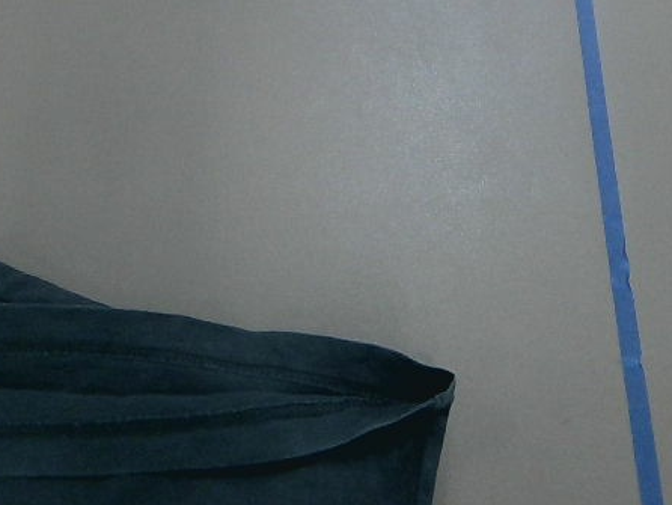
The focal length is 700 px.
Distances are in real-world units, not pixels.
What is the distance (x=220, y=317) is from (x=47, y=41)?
0.571 ft

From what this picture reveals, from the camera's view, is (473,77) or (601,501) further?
(473,77)

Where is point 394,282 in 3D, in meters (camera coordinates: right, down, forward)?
(0.027, 0.014, 0.328)

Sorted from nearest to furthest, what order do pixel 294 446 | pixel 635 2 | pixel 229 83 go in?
pixel 294 446, pixel 229 83, pixel 635 2

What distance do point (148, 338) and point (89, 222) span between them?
0.214ft

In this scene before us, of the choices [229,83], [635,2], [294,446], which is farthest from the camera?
[635,2]

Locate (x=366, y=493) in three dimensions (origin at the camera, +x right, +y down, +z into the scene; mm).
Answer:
(13, 100, 296)

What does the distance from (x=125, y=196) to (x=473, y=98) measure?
0.601 feet

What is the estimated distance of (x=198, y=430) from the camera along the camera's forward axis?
300 mm

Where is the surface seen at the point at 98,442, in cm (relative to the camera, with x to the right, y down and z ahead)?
(-9.9, 7.9, 29.9)

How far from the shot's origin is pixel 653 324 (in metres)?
0.326

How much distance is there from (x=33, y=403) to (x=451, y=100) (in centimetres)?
24.3

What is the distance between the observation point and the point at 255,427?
300mm

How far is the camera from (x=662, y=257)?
0.337 m

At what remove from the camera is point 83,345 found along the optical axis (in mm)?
310

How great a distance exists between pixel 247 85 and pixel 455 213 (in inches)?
4.95

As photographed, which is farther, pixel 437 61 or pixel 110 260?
pixel 437 61

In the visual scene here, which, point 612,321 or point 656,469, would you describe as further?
point 612,321

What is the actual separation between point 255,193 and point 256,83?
6.2 centimetres

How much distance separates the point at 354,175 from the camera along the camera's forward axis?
0.345m

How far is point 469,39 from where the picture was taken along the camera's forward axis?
0.373 meters

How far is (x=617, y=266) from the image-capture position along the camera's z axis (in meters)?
0.335

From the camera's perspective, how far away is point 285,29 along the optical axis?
0.371 metres
